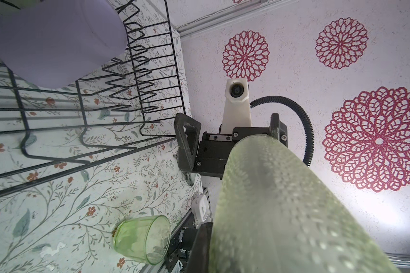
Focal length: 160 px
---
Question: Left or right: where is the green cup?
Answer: Left.

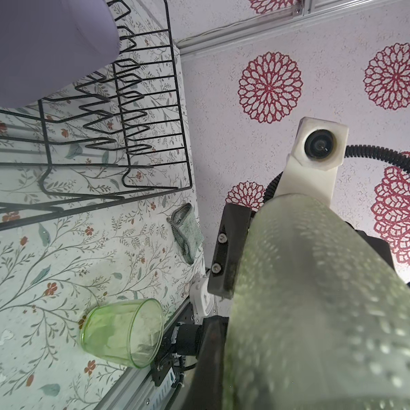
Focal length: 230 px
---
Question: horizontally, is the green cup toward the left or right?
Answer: Left.

